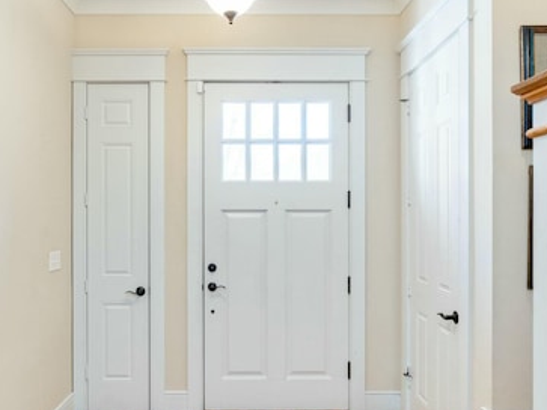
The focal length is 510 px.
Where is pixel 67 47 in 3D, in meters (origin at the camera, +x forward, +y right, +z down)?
(3.34, -1.35, -1.03)

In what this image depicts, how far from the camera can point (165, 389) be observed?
135 inches

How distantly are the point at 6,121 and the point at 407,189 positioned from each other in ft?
7.69

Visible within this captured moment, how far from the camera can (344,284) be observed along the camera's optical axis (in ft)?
11.3

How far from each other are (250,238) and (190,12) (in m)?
1.58

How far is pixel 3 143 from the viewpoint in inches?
97.9

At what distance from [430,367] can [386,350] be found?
566 mm

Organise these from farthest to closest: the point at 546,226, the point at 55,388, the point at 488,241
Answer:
1. the point at 55,388
2. the point at 488,241
3. the point at 546,226

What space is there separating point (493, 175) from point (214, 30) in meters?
2.15

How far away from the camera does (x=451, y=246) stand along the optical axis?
2610 millimetres

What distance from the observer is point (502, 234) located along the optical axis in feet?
6.95

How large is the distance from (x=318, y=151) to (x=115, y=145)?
137 cm

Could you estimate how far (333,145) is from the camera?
3.47m

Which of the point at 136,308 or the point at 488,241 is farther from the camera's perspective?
the point at 136,308

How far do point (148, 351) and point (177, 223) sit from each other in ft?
2.86

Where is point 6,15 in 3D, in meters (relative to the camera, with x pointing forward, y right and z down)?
(2.50, -1.30, -0.92)

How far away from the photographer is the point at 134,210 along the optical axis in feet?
11.3

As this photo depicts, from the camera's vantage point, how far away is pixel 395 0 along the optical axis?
3399 millimetres

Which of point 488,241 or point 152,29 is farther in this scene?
point 152,29

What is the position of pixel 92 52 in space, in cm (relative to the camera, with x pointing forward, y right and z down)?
(342, -121, -103)

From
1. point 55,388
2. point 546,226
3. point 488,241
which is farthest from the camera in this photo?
point 55,388

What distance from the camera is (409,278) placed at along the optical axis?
3.27 m

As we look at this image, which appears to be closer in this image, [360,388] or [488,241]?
[488,241]
